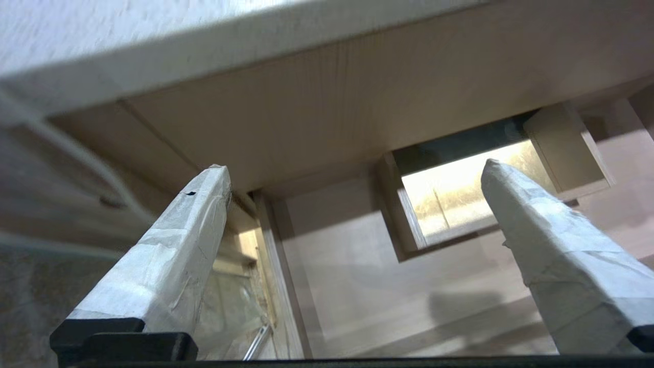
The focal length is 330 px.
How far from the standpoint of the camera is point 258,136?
343 mm

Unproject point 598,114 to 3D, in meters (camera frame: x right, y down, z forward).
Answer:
(0.661, -0.171, 0.793)

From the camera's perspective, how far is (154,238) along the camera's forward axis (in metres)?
0.093

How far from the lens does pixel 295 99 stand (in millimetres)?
294

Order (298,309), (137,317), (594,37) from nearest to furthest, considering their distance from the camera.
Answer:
(137,317) < (594,37) < (298,309)

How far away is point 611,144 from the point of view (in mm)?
773

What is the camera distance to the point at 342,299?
2.261 feet

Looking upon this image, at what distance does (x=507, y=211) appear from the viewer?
111 mm

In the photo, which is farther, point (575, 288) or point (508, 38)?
point (508, 38)

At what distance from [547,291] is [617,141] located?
94.2 cm

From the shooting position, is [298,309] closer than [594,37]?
No

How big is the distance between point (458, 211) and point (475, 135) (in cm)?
20.8

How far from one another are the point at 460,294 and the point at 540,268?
26.42 inches

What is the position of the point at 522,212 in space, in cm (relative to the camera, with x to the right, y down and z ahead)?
(6.0, 0.8, 10.1)

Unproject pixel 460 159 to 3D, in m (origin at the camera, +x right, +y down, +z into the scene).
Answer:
(0.327, -0.062, 0.806)

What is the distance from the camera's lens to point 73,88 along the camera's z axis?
20.6 cm

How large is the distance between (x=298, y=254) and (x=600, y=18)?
1.966 ft

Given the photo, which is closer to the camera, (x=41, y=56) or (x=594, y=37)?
(x=41, y=56)

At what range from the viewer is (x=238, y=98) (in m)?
0.266

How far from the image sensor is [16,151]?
0.744 feet

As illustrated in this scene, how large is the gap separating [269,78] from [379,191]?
0.529 metres

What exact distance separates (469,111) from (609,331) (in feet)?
1.461

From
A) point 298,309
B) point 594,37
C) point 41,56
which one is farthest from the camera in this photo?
point 298,309
